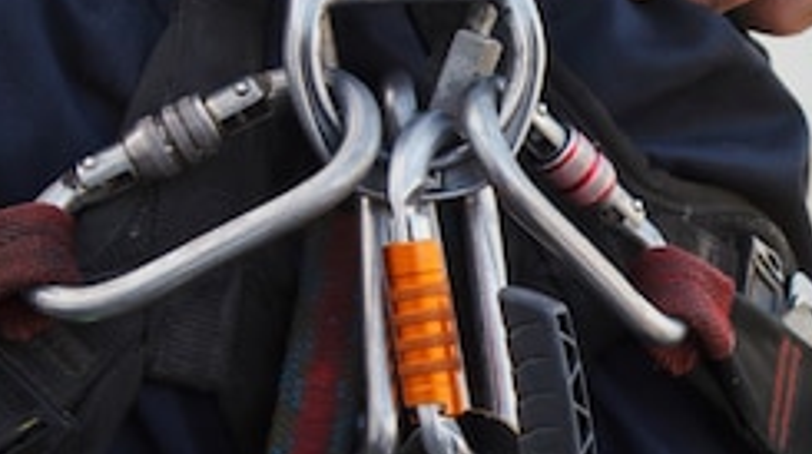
the black webbing strap located at column 800, row 376 range from camera: 0.991 m
the surface at column 217, row 369 depth from viewpoint: 0.917 m
measured depth of the oval carabiner located at column 227, row 230: 0.877 m
